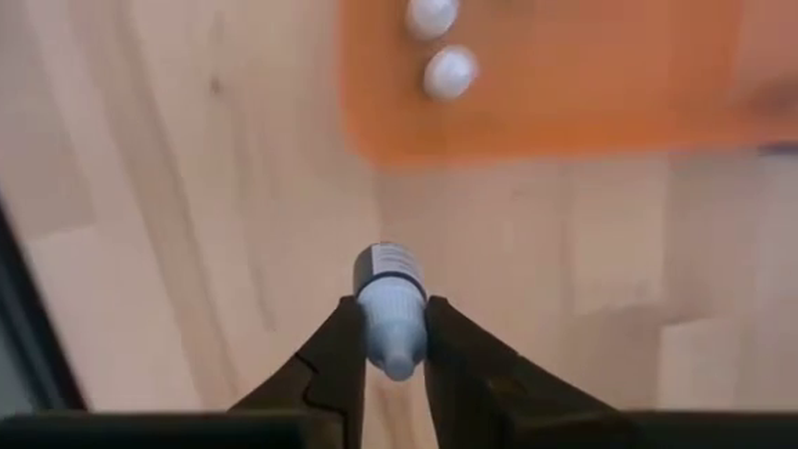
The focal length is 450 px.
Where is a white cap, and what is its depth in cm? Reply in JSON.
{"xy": [451, 68], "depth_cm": 16.6}
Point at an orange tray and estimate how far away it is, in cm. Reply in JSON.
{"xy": [614, 75], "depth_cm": 20.1}
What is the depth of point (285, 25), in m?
0.20
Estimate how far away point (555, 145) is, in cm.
21.1
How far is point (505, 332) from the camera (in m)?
0.24
